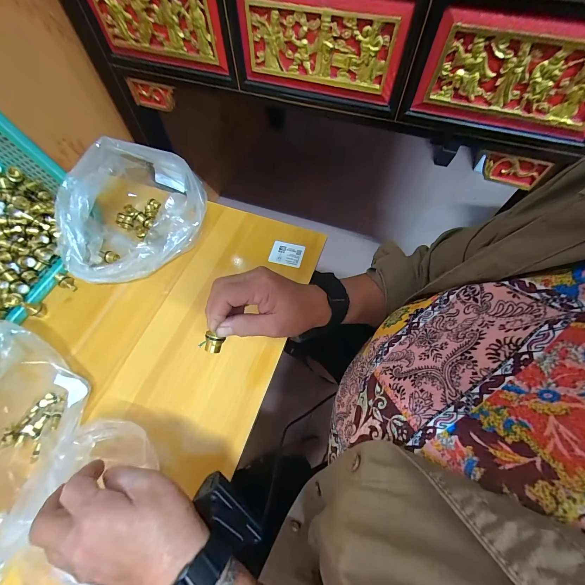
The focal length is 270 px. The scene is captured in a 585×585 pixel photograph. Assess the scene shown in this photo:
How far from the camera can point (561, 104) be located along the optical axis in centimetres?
37.3

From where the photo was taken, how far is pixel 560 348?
151 mm

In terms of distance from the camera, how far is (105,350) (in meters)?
0.432

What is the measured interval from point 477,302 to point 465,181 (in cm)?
157.6

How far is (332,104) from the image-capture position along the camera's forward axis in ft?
1.540

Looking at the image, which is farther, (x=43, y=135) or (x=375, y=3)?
(x=43, y=135)

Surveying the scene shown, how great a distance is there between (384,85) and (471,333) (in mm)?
415

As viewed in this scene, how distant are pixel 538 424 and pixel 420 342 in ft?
0.277

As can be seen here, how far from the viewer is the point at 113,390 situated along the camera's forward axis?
39.3cm

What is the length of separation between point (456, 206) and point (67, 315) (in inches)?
70.29

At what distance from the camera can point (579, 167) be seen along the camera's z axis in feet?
0.606

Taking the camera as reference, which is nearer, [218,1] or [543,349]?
[543,349]

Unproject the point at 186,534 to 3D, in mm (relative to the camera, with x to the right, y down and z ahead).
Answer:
(-83, 189, 214)

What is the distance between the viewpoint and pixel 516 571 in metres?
0.103

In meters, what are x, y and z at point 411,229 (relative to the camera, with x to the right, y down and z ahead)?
(0.724, -0.381, 1.660)

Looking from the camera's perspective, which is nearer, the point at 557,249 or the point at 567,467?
the point at 567,467

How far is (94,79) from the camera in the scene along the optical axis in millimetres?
576

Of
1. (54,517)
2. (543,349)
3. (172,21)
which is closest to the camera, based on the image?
(543,349)

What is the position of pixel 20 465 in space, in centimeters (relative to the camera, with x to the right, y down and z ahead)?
(-34.3, 21.8, 34.5)

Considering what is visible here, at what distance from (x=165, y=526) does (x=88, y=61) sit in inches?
31.43

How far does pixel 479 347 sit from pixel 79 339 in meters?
0.530

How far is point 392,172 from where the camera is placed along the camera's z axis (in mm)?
1328

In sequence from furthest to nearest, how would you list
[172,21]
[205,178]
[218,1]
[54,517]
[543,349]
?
[205,178] > [172,21] > [218,1] > [54,517] > [543,349]
